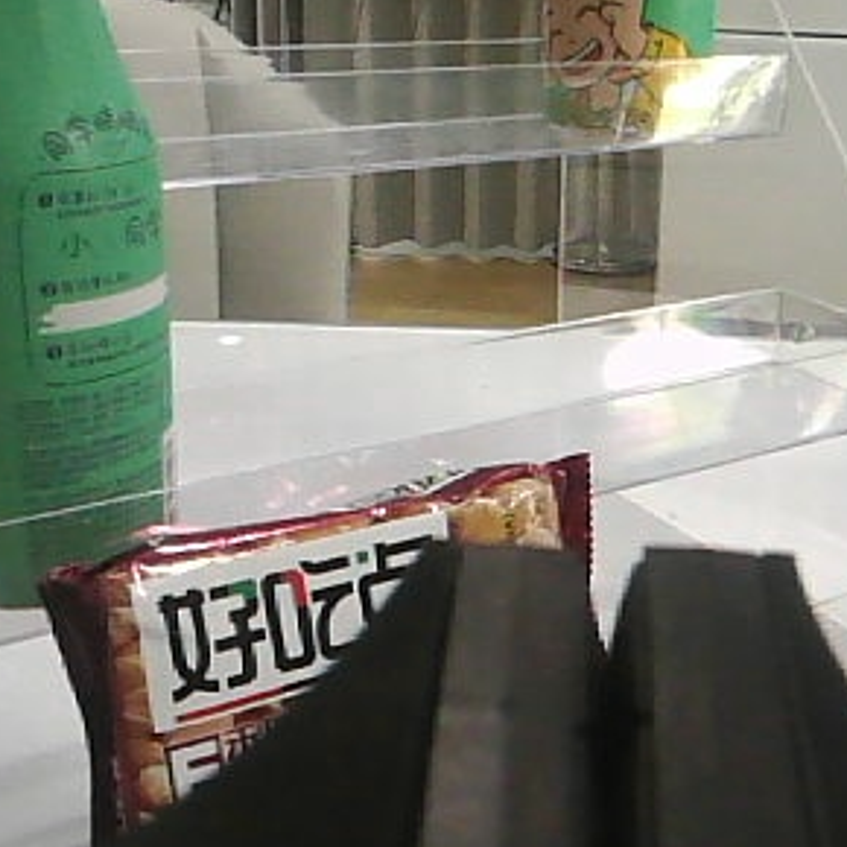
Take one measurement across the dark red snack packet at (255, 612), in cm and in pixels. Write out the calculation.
Actual size ≈ 12.8 cm
Endpoints: (79, 706), (536, 464)
Apparent size = sqrt((536 - 79)^2 + (706 - 464)^2) = 517 px
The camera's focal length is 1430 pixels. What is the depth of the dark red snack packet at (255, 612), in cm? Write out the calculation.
Distance from the camera = focal length * actual size / apparent size = 1430 * 12.8 / 517 = 35.4 cm
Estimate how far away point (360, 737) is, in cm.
8.6
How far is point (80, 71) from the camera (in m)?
0.342
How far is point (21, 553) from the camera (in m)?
0.348
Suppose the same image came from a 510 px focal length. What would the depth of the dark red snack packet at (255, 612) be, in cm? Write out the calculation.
Distance from the camera = focal length * actual size / apparent size = 510 * 12.8 / 517 = 12.6 cm
